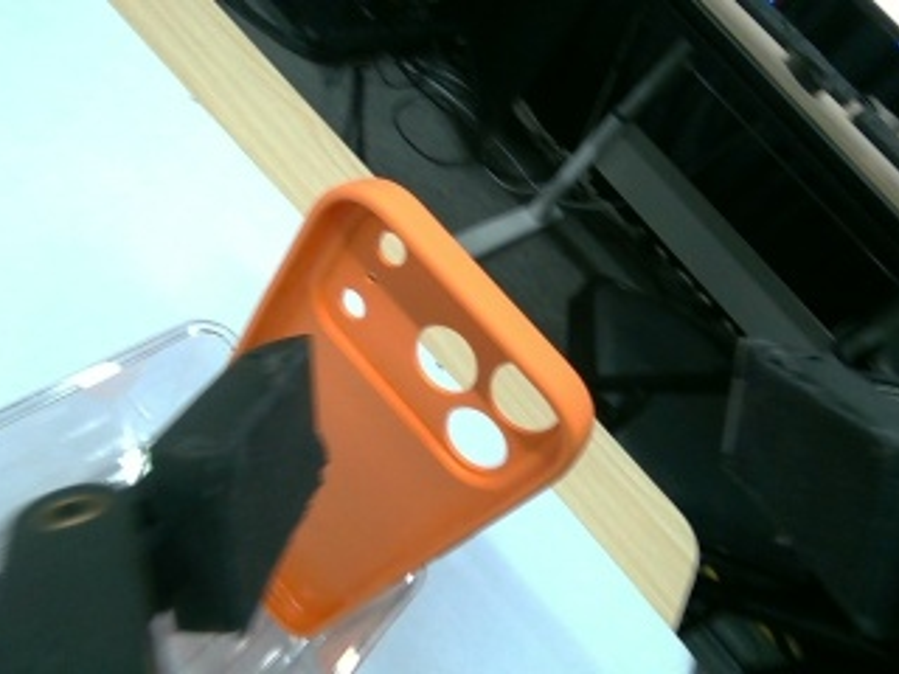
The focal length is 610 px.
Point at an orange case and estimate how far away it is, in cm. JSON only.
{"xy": [377, 279], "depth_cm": 13.5}
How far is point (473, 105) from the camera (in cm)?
184.7
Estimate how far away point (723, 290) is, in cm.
147.6
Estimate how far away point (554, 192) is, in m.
1.602
